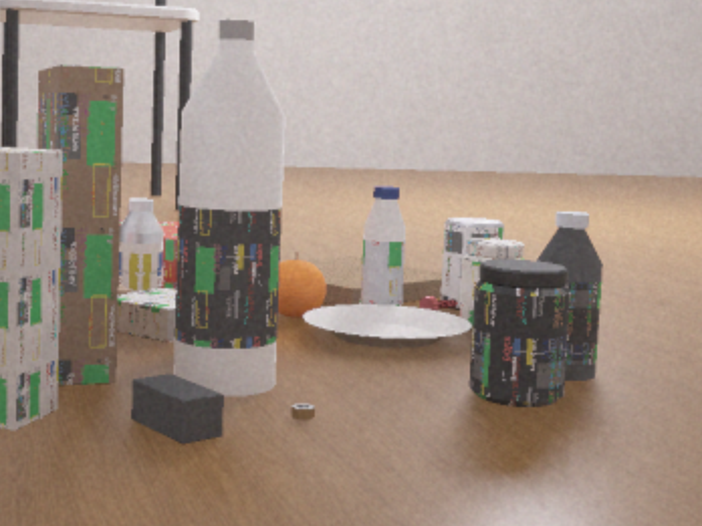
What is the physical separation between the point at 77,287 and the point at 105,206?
0.07 meters

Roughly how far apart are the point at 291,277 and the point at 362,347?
0.15m

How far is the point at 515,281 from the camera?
34.75 inches

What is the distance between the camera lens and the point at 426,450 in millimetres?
770

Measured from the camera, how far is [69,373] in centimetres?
89.0

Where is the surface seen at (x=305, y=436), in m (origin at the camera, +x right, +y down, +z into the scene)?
(-0.034, 0.127, 0.788)

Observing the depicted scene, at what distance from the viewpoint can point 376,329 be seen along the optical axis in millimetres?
1167

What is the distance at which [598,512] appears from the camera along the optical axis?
666 mm

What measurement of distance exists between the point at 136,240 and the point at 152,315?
7.87 inches

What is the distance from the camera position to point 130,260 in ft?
4.13

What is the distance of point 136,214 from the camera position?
1.26 meters

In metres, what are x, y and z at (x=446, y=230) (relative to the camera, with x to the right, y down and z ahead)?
(0.119, -0.041, 1.331)

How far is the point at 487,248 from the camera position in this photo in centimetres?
117.9

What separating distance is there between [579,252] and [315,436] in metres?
0.34

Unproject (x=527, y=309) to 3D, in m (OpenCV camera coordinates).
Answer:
(0.144, 0.038, 0.881)

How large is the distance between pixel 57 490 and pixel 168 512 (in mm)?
77

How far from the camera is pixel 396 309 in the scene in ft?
4.03
